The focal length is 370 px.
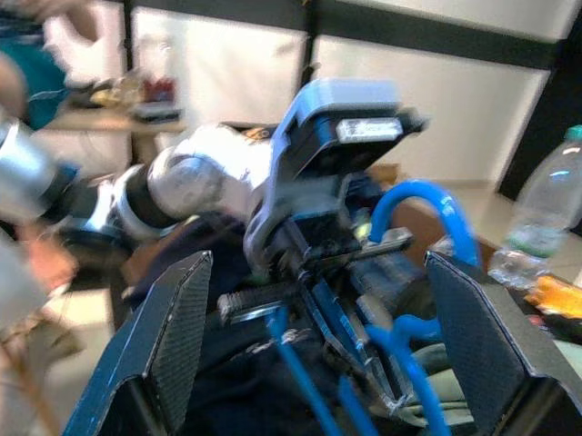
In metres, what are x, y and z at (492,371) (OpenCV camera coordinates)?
(0.041, 0.032, 0.074)

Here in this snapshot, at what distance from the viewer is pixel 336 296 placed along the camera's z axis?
20.0 cm

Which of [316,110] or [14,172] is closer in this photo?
[316,110]

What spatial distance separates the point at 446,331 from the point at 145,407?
0.074 meters

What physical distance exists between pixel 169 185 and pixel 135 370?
0.834 feet

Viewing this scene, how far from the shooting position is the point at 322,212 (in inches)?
8.50

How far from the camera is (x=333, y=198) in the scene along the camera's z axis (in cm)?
21.7

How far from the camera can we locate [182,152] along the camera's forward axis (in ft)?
0.970

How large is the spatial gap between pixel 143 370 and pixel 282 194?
141 mm

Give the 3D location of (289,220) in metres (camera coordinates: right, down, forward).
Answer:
(-0.001, 0.004, 0.208)

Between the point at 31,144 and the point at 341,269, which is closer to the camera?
the point at 341,269

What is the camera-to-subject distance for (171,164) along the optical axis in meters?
0.301

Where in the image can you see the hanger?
[449, 214]

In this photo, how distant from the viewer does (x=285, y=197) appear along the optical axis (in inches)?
7.92

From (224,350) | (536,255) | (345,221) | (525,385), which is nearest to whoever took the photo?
(525,385)

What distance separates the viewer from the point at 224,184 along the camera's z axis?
291mm

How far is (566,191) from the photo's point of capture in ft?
1.545
